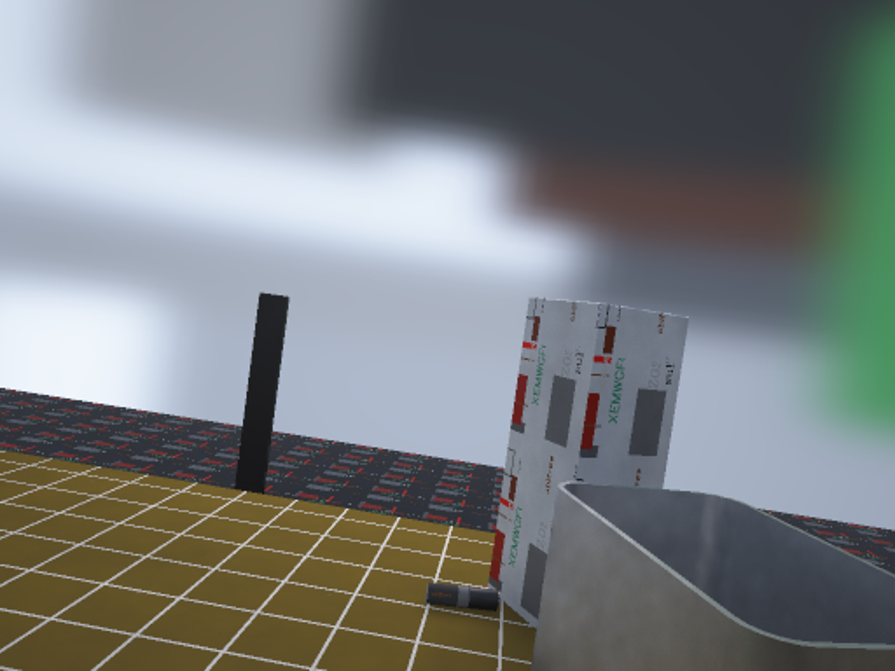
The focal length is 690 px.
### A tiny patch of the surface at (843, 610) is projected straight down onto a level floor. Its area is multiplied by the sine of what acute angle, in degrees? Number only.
0

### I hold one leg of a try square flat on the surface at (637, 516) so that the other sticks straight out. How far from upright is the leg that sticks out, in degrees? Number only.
90

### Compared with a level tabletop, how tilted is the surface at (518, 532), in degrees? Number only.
90

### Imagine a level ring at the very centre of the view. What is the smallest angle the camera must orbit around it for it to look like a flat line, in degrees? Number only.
2

